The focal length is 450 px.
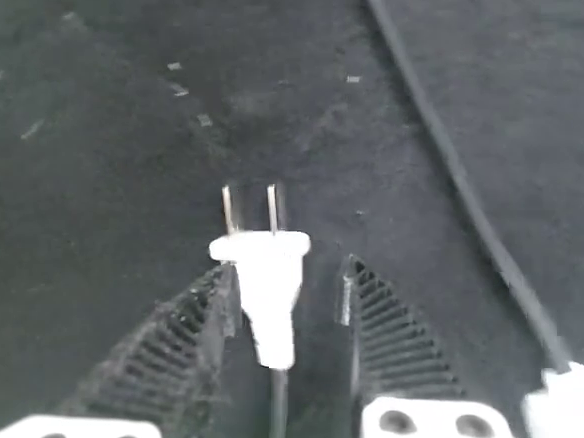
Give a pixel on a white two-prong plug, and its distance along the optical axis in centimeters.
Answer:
(263, 268), 11.4 centimeters

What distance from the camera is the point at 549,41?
11.9 centimetres

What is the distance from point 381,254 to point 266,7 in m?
0.071

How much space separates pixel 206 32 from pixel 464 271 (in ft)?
0.312

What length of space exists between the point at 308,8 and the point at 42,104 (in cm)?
6.9

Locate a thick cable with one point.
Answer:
(454, 165)

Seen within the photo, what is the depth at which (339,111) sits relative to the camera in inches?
4.64

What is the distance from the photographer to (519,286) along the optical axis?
134 millimetres

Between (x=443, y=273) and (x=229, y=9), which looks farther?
(x=443, y=273)

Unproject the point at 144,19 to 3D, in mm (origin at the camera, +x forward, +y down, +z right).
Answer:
(108, -48, -35)

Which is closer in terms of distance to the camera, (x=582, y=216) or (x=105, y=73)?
(x=105, y=73)

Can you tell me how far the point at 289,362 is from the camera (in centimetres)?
12.4

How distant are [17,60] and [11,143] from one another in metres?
0.020

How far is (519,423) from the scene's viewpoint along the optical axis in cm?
14.5

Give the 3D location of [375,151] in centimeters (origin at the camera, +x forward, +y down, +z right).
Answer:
(12.1, -1.8, 2.2)

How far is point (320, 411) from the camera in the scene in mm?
137

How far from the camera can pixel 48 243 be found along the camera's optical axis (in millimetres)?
118

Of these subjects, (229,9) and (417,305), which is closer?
(229,9)

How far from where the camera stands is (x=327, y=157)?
4.74 inches
